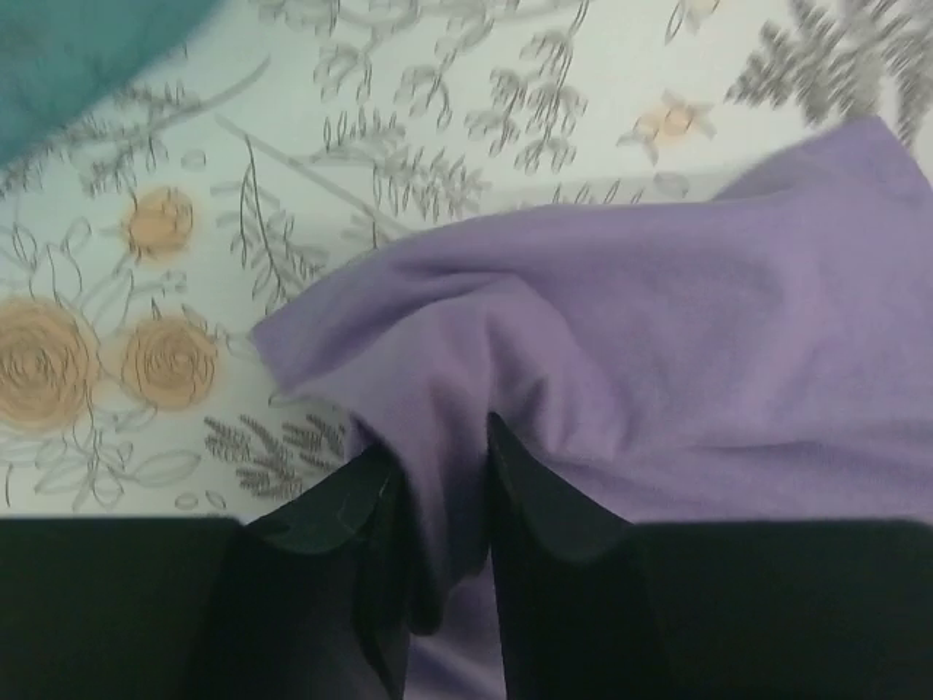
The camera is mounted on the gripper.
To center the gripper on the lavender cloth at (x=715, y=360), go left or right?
It's right for the lavender cloth at (x=715, y=360).
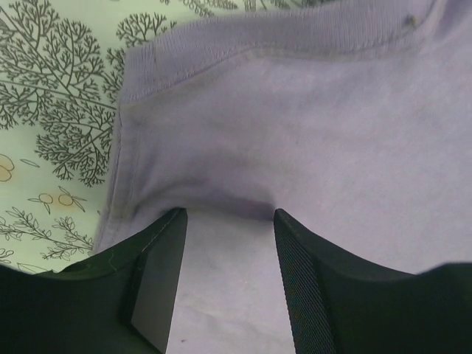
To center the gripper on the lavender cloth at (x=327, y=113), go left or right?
It's right for the lavender cloth at (x=327, y=113).
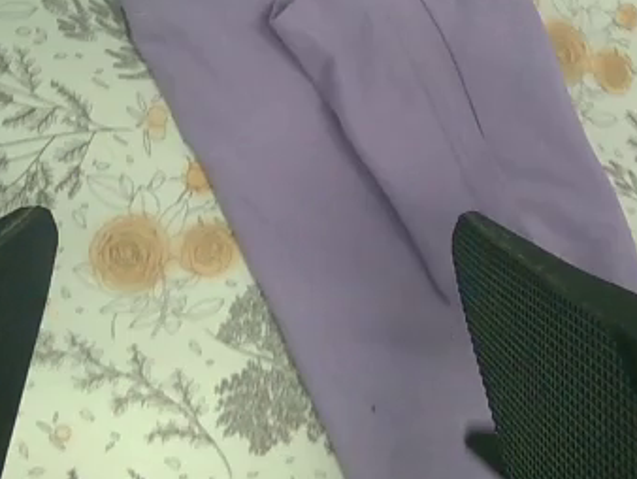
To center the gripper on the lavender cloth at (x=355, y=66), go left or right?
It's right for the lavender cloth at (x=355, y=66).
